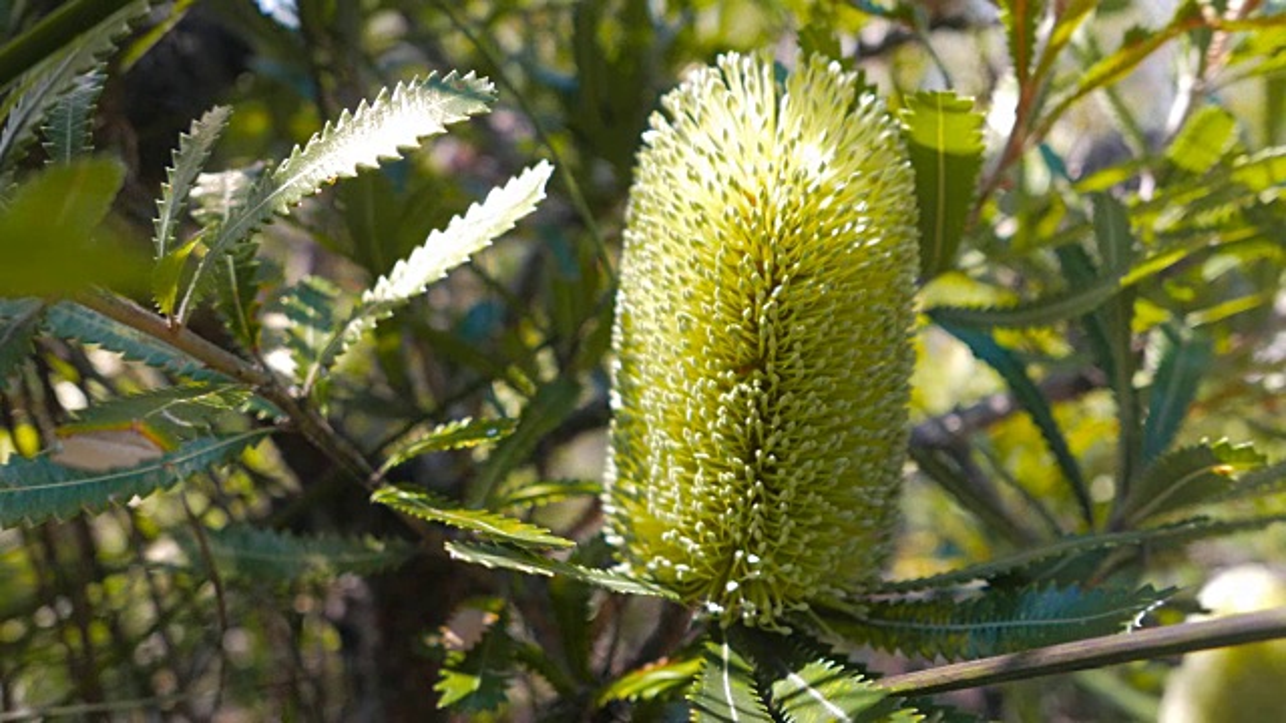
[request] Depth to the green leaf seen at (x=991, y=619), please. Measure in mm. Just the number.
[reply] 414
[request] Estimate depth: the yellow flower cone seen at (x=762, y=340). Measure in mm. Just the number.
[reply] 408
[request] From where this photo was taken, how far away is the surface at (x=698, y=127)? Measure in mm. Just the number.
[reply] 424
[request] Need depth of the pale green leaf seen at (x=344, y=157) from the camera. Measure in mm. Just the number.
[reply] 363
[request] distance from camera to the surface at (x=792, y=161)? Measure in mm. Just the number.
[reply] 411
